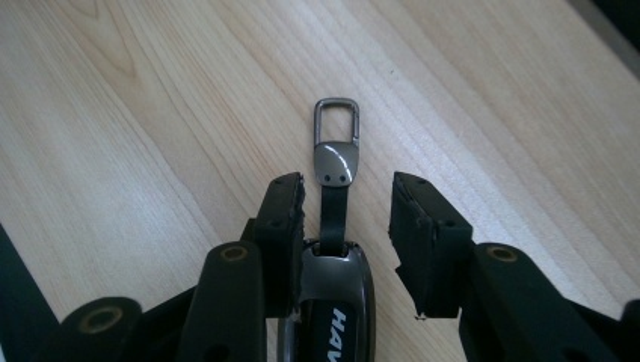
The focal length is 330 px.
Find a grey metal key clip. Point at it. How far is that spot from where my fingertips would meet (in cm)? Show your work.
Where the fingertips would meet: pixel (345, 199), depth ≈ 11.2 cm
Grey metal key clip: pixel (337, 154), depth ≈ 14.9 cm
Forward = object depth - fingertip depth = 14.9 - 11.2 = 3.7 cm
Right of the fingertips ≈ -0.1 cm
Down from the fingertips ≈ -1.8 cm
Straight-line distance = √(forward² + right² + down²) = √(3.7² + (-0.1)² + (-1.8)²) = 4.1 cm
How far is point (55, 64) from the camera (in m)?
0.17
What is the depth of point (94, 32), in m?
0.17
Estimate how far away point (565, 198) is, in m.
0.15
